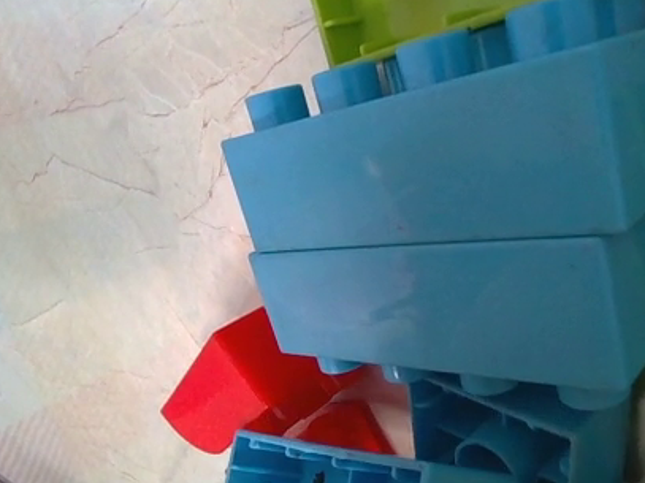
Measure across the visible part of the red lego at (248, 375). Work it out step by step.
Real size ≈ 2.5 cm
Opposite edges: (215, 332), (289, 429)
Apparent size = sqrt((289 - 215)^2 + (429 - 332)^2) = 122 px
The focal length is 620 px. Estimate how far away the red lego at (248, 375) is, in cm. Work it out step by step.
Distance from the camera = focal length * real size / apparent size = 620 * 2.5 / 122 = 12.7 cm
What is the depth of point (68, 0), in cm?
16.8
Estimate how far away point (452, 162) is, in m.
0.075
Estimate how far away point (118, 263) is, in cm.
21.2
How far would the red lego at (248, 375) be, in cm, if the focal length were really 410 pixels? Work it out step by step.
Distance from the camera = focal length * real size / apparent size = 410 * 2.5 / 122 = 8.4 cm
